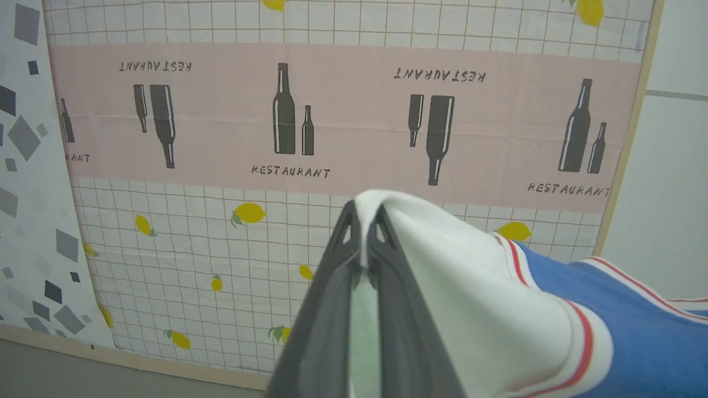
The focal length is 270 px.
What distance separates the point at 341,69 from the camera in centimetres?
52.6

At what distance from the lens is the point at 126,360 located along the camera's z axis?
77.7cm

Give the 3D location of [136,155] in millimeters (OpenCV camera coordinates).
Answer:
(-498, -76, 600)

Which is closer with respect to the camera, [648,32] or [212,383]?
[648,32]

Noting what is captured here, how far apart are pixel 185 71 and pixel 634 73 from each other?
0.89m

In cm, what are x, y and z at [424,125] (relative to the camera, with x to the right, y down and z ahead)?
(14.1, -12.8, 54.2)

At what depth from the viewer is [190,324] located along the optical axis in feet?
2.34

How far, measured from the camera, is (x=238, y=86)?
54.6cm

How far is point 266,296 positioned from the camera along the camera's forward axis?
669 millimetres

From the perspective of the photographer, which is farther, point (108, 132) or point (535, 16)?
point (108, 132)

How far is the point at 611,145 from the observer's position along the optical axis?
52.7cm

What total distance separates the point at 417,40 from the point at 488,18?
5.27 inches

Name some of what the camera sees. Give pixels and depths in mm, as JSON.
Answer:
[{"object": "lemon-and-bottle printed backdrop", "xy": [220, 232], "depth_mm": 633}]

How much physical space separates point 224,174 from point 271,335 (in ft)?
1.45

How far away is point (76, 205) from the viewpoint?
648 millimetres

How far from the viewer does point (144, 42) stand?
53.7 centimetres

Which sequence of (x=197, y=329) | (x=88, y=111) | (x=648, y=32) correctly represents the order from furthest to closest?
(x=197, y=329) > (x=88, y=111) > (x=648, y=32)

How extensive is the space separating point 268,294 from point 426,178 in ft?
1.56
